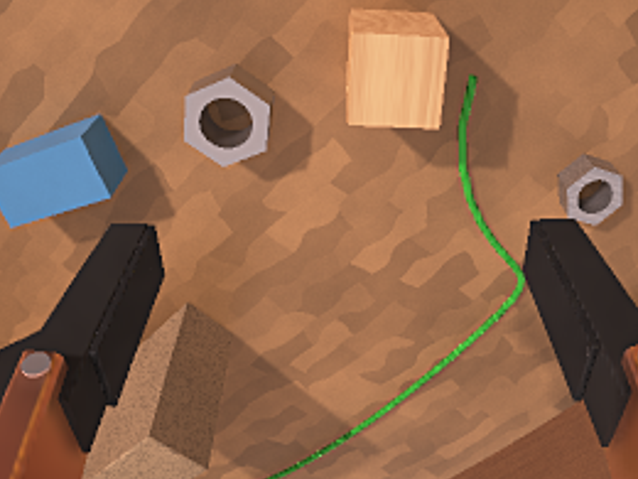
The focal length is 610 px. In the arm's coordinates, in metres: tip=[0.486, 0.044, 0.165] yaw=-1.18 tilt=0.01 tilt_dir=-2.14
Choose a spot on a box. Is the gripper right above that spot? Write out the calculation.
Box: at (160, 416)
Where the gripper would land: (340, 56)
Gap right in the image ≈ -0.073 m
Gap up in the image ≈ -0.122 m
Image right, in the arm's axes = (cos(yaw), sin(yaw)) = (cos(-1.18), sin(-1.18)) = (0.381, -0.925)
Image up, in the arm's axes = (-sin(yaw), cos(yaw)) = (0.925, 0.381)
Move = gap right · image right + gap up · image up = -0.073 · (0.381, -0.925) + (-0.122) · (0.925, 0.381) = (-0.141, 0.021) m
Goal = tip + move = (0.486, 0.044) + (-0.141, 0.021) = (0.345, 0.065) m
Distance to move = √((-0.141)² + 0.021²) = 0.143 m
Lined up (within 0.02 m)? 0.143 ≥ 0.02, so no
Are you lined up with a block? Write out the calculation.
Block: at (396, 70)
Where the gripper would land: (340, 56)
Gap right in the image ≈ 0.018 m
Gap up in the image ≈ 0.006 m (measured parallel to the ground, though from here the point appears below the landing spot)
Image right, in the arm's axes = (cos(yaw), sin(yaw)) = (cos(-1.18), sin(-1.18)) = (0.381, -0.925)
Image up, in the arm's axes = (-sin(yaw), cos(yaw)) = (0.925, 0.381)
Move = gap right · image right + gap up · image up = 0.018 · (0.381, -0.925) + 0.006 · (0.925, 0.381) = (0.012, -0.014) m
Goal = tip + move = (0.486, 0.044) + (0.012, -0.014) = (0.498, 0.030) m
Distance to move = √(0.012² + (-0.014)²) = 0.018 m
Lined up (within 0.02 m)? 0.018 < 0.02, so yes
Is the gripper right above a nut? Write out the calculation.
Nut: at (219, 136)
Where the gripper would land: (340, 56)
Gap right in the image ≈ -0.048 m
Gap up in the image ≈ -0.030 m
Image right, in the arm's axes = (cos(yaw), sin(yaw)) = (cos(-1.18), sin(-1.18)) = (0.381, -0.925)
Image up, in the arm's axes = (-sin(yaw), cos(yaw)) = (0.925, 0.381)
Move = gap right · image right + gap up · image up = -0.048 · (0.381, -0.925) + (-0.030) · (0.925, 0.381) = (-0.046, 0.033) m
Goal = tip + move = (0.486, 0.044) + (-0.046, 0.033) = (0.440, 0.077) m
Distance to move = √((-0.046)² + 0.033²) = 0.057 m
Lined up (within 0.02 m)? 0.057 ≥ 0.02, so no
